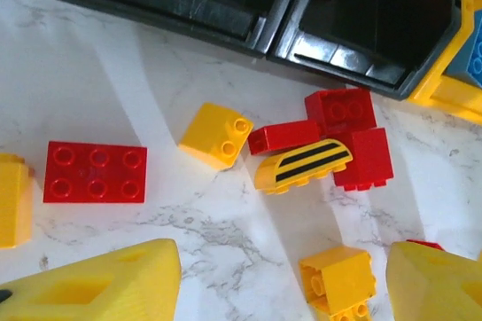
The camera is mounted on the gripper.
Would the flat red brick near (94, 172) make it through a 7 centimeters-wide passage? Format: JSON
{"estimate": true}
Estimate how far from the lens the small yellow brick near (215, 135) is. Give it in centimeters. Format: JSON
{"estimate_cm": 20.5}
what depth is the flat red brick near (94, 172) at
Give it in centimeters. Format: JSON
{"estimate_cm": 18.0}
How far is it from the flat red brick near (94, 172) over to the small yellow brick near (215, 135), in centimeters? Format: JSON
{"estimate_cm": 6.7}
